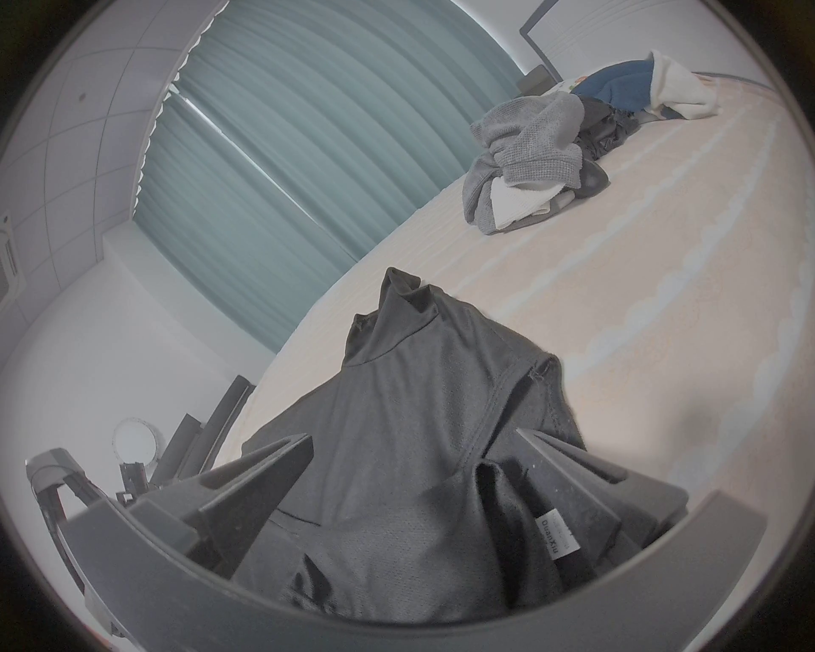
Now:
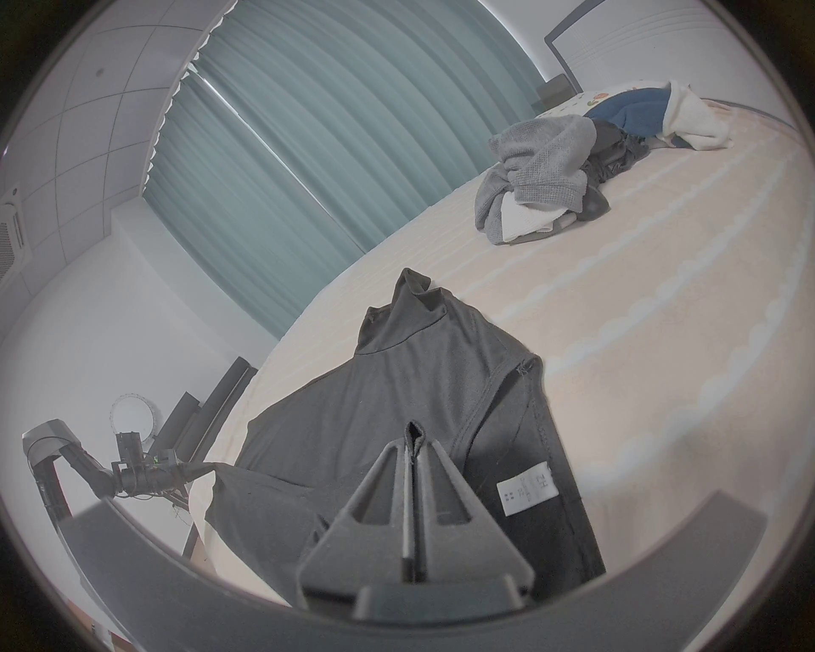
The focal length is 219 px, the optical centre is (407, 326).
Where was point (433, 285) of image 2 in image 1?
[422, 284]
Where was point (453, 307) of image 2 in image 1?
[445, 306]
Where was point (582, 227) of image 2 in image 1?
[582, 204]
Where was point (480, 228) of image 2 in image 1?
[471, 220]
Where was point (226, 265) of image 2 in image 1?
[219, 284]
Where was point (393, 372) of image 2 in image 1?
[382, 386]
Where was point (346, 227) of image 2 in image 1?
[336, 237]
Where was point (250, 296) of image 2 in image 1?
[246, 314]
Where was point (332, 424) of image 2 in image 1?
[319, 447]
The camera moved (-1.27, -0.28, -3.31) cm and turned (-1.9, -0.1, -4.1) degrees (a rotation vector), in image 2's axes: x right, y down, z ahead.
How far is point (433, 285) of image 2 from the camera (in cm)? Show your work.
Same point in image 1: (422, 284)
Lens distortion: small
Without the rotation = (422, 284) rotated by (1.9, 0.1, 4.1) degrees = (426, 278)
Shift in x = 426 − 433 = -7 px, too small to triangulate
Depth by eye ≈ 34.7 cm
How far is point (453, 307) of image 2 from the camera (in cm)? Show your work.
Same point in image 1: (445, 306)
Lens distortion: small
Without the rotation = (445, 306) rotated by (1.9, 0.1, 4.1) degrees = (447, 301)
Shift in x = 447 − 453 = -6 px, too small to triangulate
Depth by eye ≈ 23.3 cm
